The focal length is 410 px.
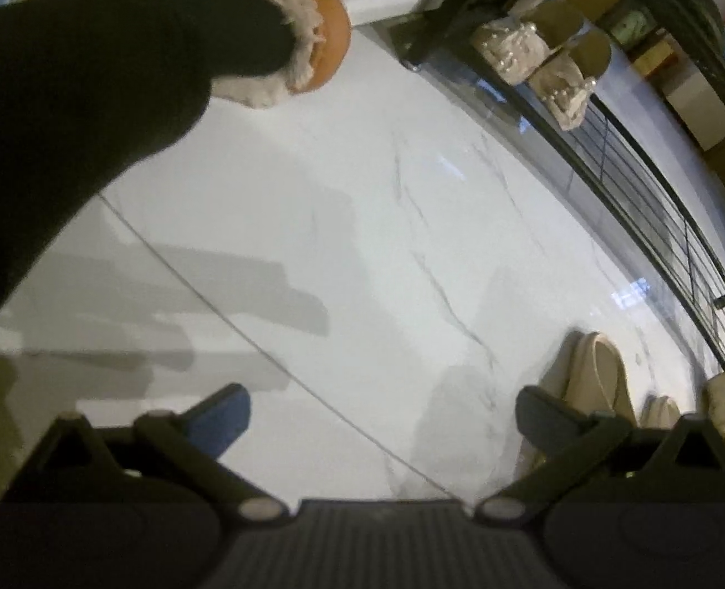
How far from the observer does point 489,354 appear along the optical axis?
0.29 m

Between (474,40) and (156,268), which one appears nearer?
(156,268)

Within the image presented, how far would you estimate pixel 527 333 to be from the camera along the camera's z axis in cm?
31.5

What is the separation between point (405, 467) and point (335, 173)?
0.21m

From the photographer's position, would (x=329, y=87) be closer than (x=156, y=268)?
No

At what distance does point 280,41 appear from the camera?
0.827 ft

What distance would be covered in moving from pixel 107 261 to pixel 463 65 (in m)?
0.49

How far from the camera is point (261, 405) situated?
20.4cm

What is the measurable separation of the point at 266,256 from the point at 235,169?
0.07 m

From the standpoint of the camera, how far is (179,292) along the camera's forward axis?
0.21 metres

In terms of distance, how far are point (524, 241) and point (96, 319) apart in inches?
13.72

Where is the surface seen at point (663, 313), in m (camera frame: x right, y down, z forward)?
(0.421, 0.028, 0.467)

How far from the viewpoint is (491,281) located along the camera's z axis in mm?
320

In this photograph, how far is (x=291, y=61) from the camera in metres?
0.27

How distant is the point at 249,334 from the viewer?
21.6 cm

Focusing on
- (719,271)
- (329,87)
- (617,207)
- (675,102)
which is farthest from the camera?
(675,102)

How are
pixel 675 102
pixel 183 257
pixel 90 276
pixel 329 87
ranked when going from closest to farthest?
pixel 90 276, pixel 183 257, pixel 329 87, pixel 675 102

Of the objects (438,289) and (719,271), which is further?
(719,271)

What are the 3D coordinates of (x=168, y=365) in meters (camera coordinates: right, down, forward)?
(-0.098, 0.036, 0.190)

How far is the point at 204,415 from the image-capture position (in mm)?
105

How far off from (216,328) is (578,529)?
19.5cm

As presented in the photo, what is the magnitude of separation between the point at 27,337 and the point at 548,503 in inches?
8.88

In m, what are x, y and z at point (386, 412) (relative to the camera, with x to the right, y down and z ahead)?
(0.013, 0.069, 0.233)
